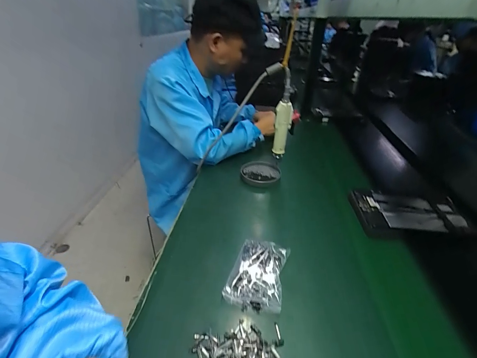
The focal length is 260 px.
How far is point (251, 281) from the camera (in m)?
0.459
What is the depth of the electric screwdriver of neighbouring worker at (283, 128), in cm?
70.9
